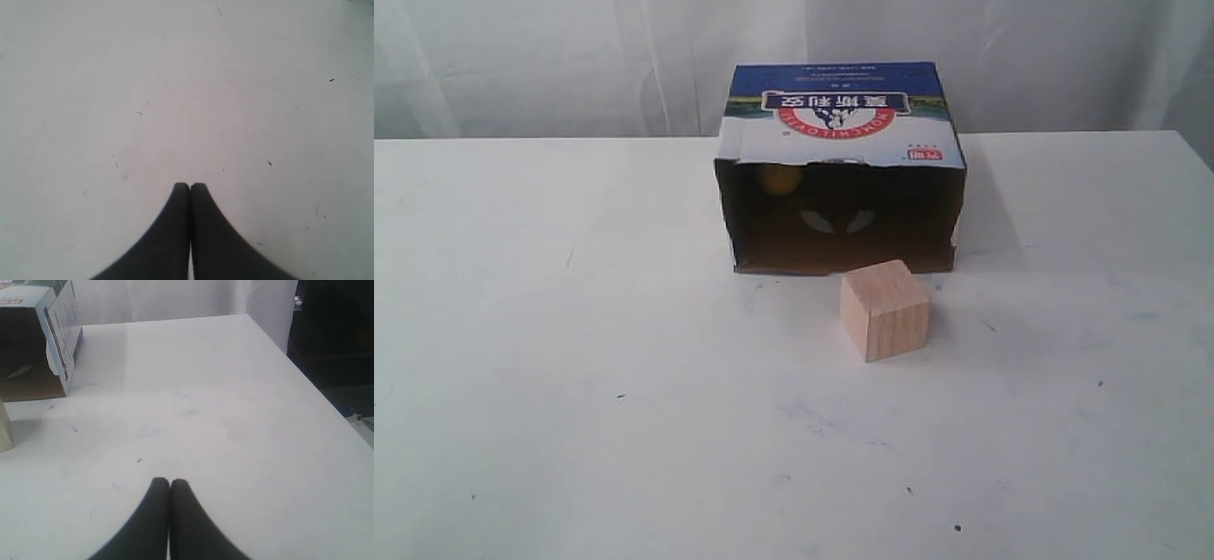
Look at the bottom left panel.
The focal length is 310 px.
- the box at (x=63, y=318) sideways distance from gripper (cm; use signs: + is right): -15.8
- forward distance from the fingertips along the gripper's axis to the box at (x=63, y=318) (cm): 40.4
